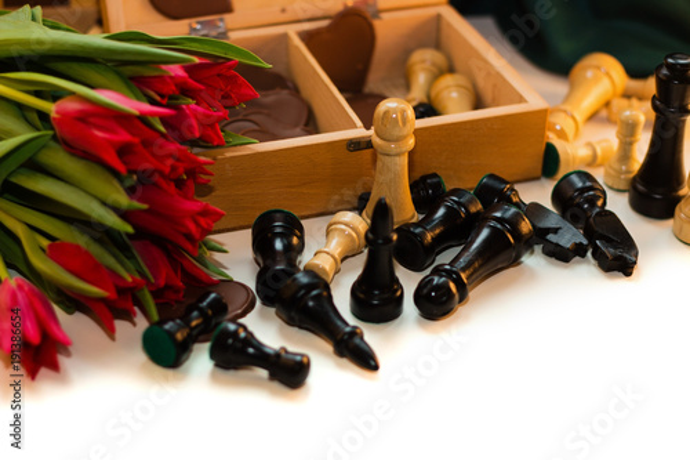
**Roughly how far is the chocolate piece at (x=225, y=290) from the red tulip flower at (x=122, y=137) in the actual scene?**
Approx. 0.103 m

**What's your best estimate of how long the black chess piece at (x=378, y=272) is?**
Approx. 0.054 m

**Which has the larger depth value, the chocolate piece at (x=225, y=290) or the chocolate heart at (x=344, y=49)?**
The chocolate heart

